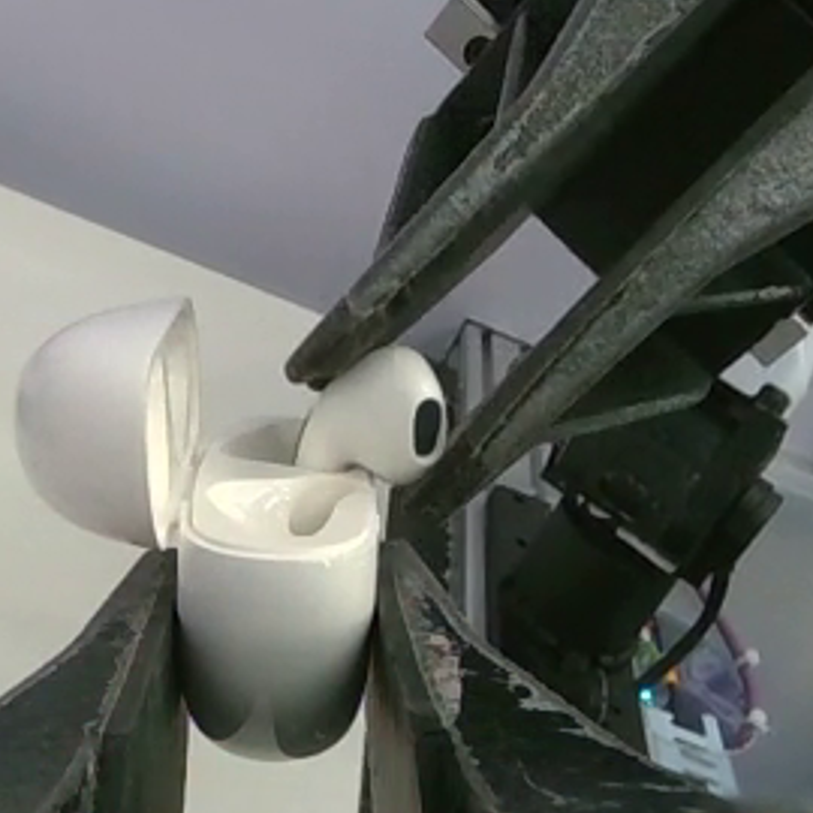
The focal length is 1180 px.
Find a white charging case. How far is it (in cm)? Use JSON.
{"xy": [272, 540], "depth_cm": 11.3}
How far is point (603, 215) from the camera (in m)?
0.185
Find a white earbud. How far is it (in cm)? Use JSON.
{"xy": [374, 420], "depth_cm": 12.7}
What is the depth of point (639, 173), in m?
0.178
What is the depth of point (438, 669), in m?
0.101
